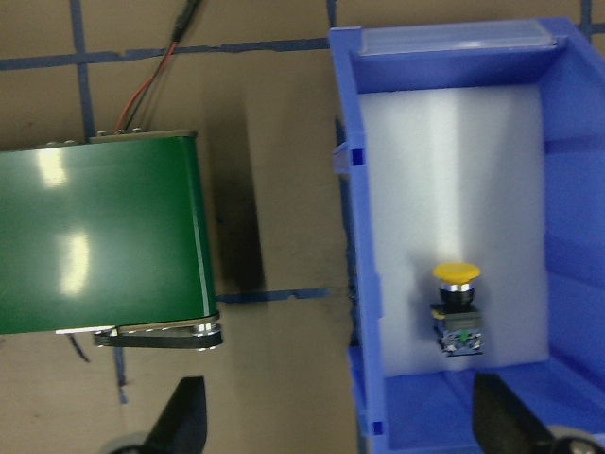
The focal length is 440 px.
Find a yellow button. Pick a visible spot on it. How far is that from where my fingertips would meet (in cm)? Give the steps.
Where the fingertips would meet: pixel (336, 385), depth ≈ 16.0 cm
Yellow button: pixel (452, 273), depth ≈ 38.9 cm
Forward = object depth − fingertip depth = 38.9 − 16.0 = 22.9 cm
Right of the fingertips ≈ 11.9 cm
Down from the fingertips ≈ -1.6 cm
Straight-line distance = √(forward² + right² + down²) = √(22.9² + 11.9² + (-1.6)²) = 25.9 cm
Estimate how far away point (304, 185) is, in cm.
42.5
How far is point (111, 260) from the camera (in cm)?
35.9
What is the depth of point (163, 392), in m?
0.45
